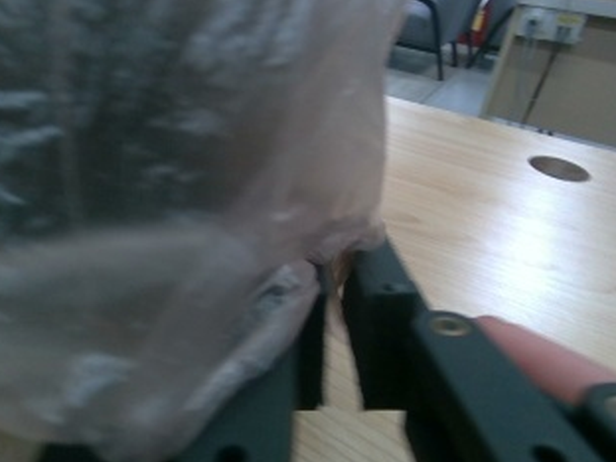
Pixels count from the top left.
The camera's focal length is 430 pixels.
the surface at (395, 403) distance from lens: 8 cm
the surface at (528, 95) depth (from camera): 146 cm
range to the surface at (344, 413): 17 cm
